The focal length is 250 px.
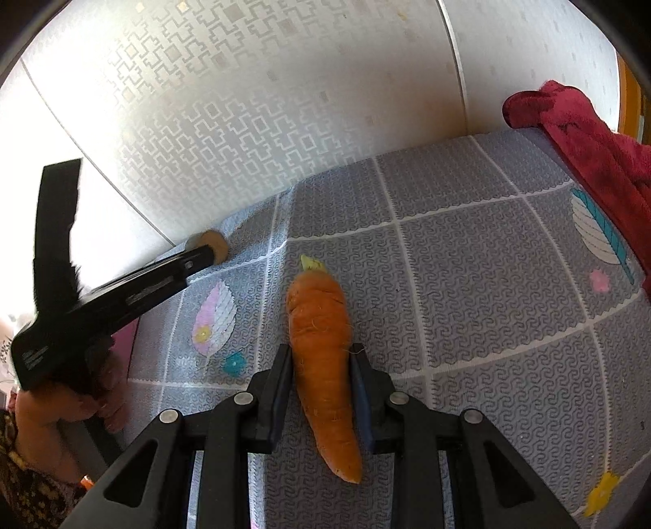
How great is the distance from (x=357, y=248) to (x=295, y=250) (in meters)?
0.046

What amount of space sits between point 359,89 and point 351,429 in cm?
24.3

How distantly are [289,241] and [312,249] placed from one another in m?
0.022

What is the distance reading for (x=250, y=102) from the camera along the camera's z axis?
17.2cm

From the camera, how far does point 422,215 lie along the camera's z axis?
159 mm

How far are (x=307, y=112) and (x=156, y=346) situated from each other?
0.859ft

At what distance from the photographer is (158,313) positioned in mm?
227

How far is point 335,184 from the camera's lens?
21.4 cm

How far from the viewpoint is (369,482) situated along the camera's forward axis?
0.088 meters

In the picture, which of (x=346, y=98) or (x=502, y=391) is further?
(x=346, y=98)

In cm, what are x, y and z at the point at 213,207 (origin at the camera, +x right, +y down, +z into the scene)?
(-12.5, -8.7, 26.3)

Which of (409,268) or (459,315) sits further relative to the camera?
(409,268)

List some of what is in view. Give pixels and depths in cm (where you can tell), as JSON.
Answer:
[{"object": "mat", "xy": [468, 265], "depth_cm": 12.7}, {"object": "orange carrot", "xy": [322, 338], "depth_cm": 10.5}, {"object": "dark red cloth", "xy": [590, 143]}]

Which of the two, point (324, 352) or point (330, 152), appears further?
point (330, 152)

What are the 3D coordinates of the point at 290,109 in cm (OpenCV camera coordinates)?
(-2.6, -15.4, 18.2)

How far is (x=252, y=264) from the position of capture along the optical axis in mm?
201

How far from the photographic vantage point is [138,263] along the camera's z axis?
1.053ft

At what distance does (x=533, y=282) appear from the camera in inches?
4.06
